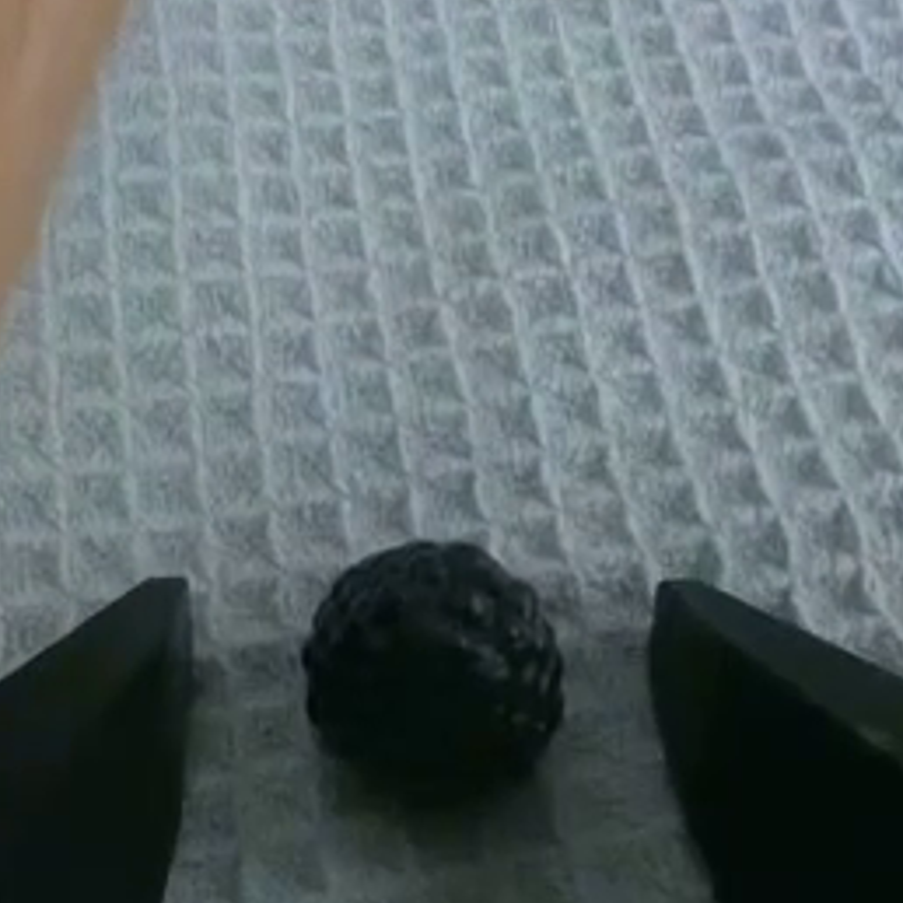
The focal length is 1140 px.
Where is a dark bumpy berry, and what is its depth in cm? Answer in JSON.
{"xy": [432, 659], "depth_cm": 9.2}
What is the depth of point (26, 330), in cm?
12.0
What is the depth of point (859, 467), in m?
0.112
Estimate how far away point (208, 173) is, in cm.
13.0
